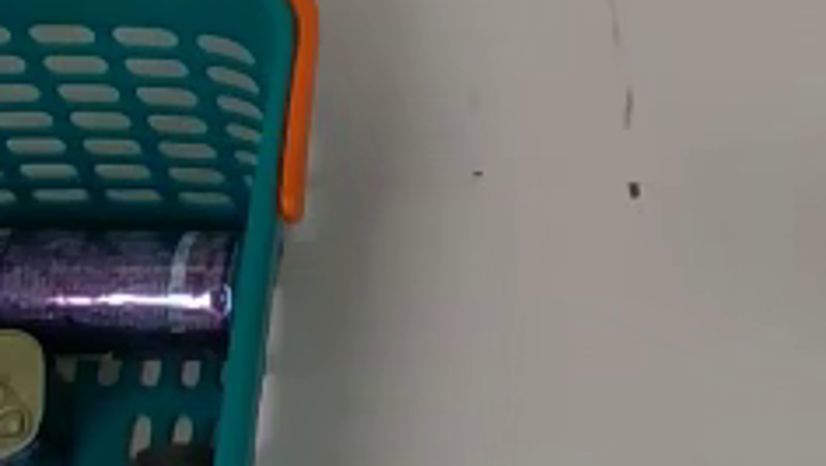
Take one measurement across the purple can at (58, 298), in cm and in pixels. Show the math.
True span ~ 4.7 cm
Opposite edges: (58, 341), (60, 232)
Span in the image = sqrt((60 - 58)**2 + (341 - 232)**2) = 109 px
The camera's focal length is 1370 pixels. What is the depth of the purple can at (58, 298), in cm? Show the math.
Depth = focal length * true span / span in the image = 1370 * 4.7 / 109 = 59.1 cm
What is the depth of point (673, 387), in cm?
46.6
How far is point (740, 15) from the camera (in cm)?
53.7
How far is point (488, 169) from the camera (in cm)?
50.6
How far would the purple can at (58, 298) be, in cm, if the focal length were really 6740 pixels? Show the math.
Depth = focal length * true span / span in the image = 6740 * 4.7 / 109 = 290.6 cm
